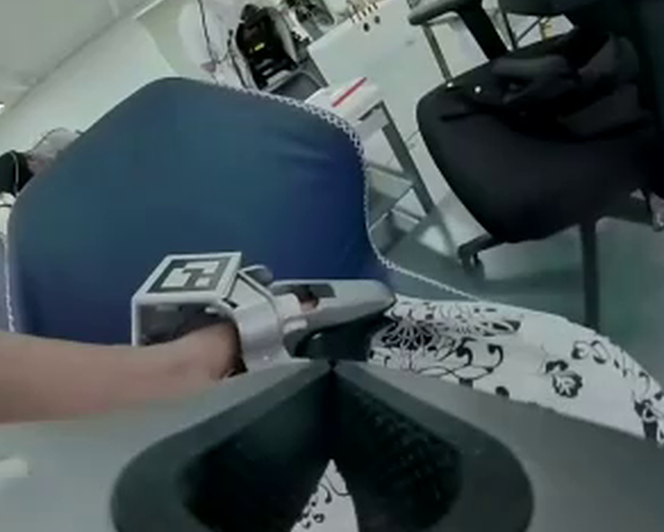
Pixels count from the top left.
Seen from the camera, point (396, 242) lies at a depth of 1.174 metres.
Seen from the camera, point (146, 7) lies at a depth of 3.534 metres.
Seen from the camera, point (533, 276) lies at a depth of 0.798 metres.
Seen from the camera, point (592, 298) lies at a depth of 0.610 metres.
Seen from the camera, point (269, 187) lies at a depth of 0.364 metres.
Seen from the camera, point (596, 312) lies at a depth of 0.608 metres.
